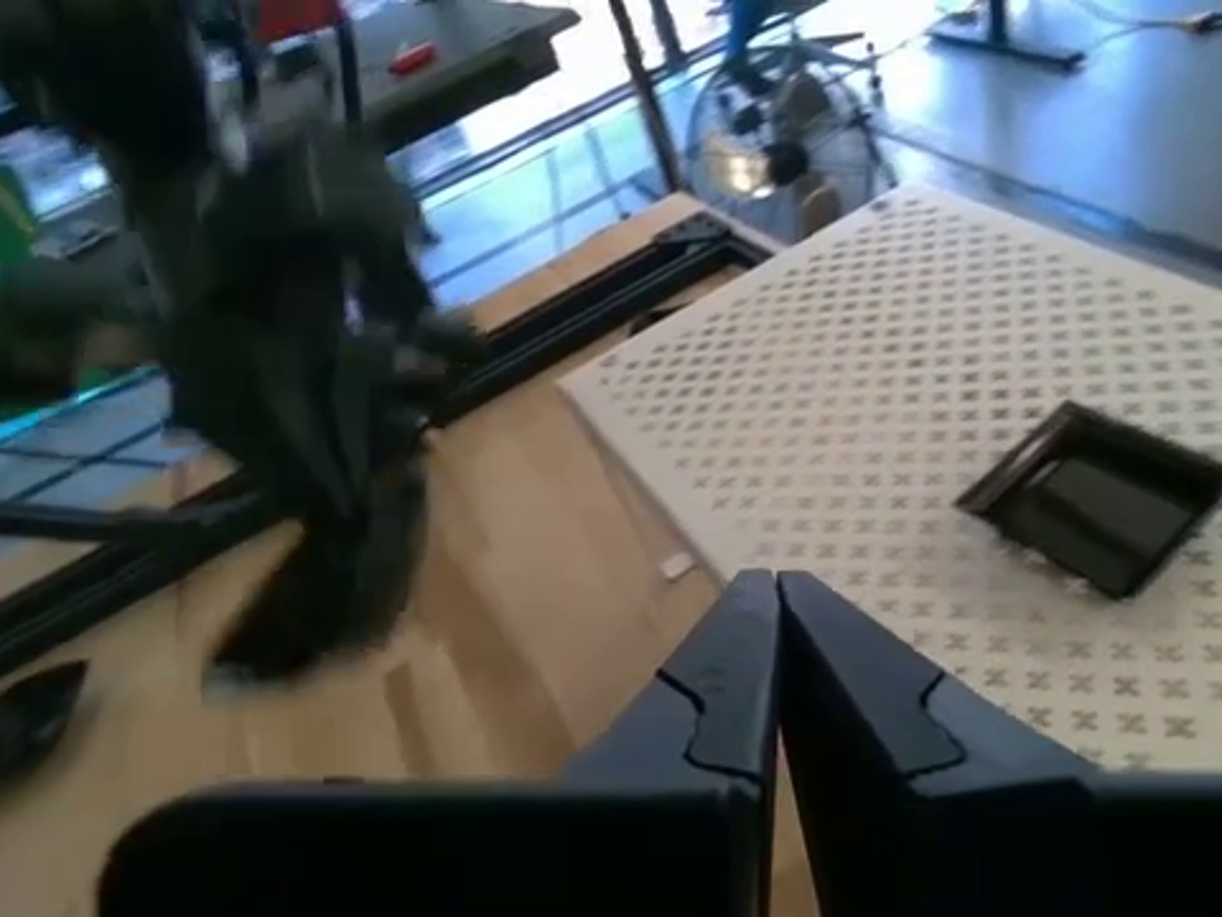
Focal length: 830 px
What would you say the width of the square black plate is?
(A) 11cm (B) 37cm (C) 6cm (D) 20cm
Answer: C
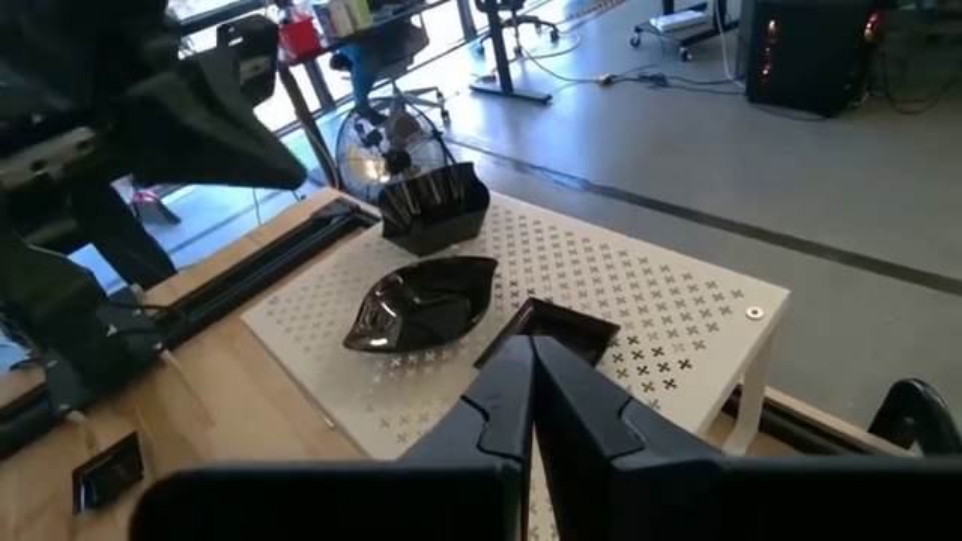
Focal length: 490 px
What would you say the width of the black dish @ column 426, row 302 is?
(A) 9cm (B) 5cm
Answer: A
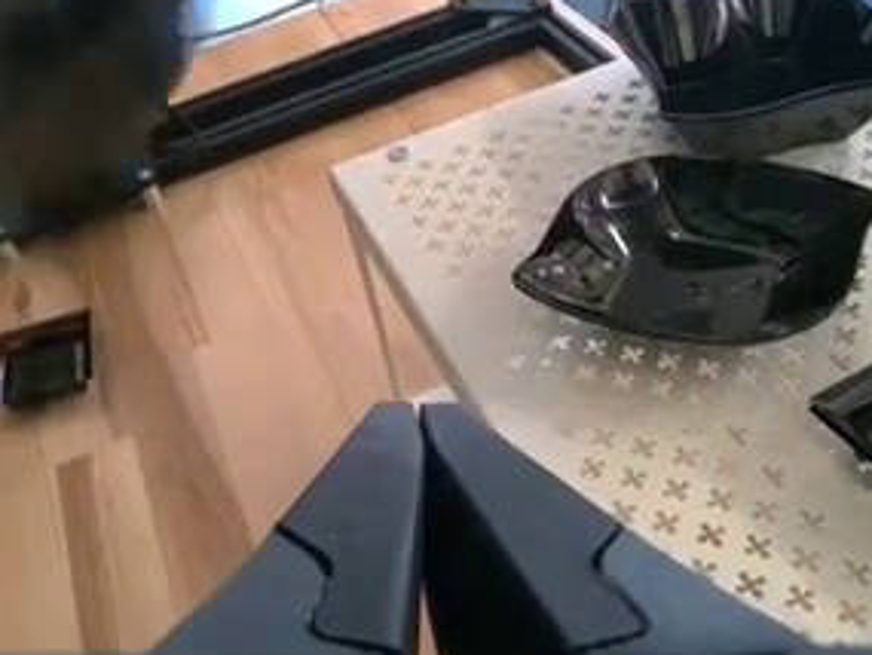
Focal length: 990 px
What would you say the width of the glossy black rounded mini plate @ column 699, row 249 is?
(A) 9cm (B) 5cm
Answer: A
